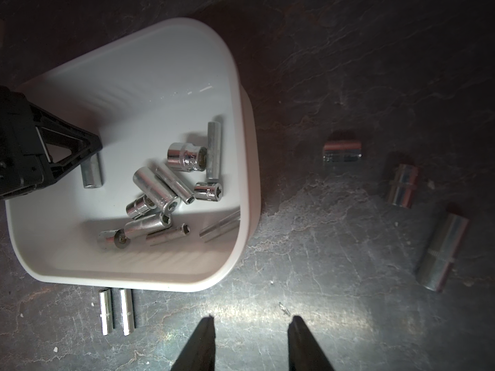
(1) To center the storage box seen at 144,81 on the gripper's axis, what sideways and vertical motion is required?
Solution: 9.0 cm left, 8.5 cm up
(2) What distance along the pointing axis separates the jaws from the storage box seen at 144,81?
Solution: 15.4 cm
